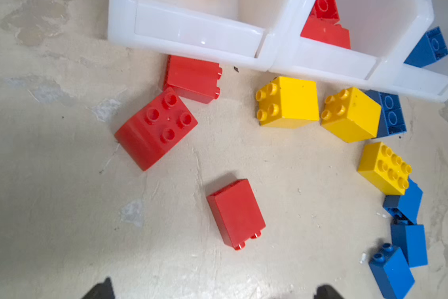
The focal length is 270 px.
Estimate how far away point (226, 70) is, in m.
0.227
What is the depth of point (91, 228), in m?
0.170
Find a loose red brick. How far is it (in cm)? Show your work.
Location: (236, 213)
Endpoints: (226, 186), (247, 240)
Apparent size = sqrt((247 - 226)^2 + (240 - 186)^2) = 58 px
Physical size: about 4.1 cm
Depth = focal length * physical size / apparent size = 270 * 4.1 / 58 = 19.1 cm
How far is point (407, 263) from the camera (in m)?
0.262
